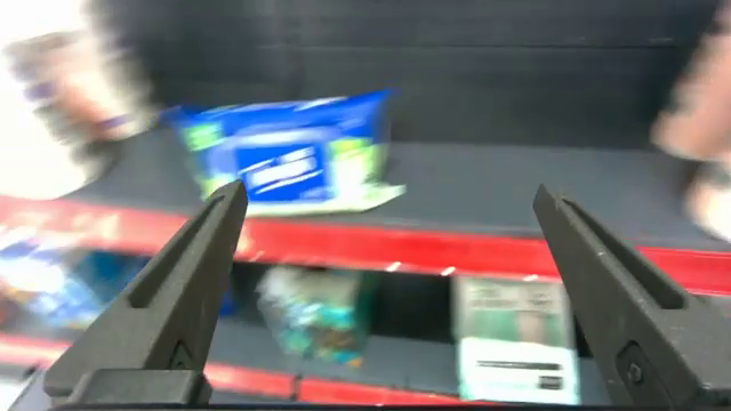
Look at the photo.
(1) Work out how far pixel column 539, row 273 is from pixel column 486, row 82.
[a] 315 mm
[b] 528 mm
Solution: a
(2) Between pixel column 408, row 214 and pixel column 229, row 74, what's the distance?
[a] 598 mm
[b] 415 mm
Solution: b
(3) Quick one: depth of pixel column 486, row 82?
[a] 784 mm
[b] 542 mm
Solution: b
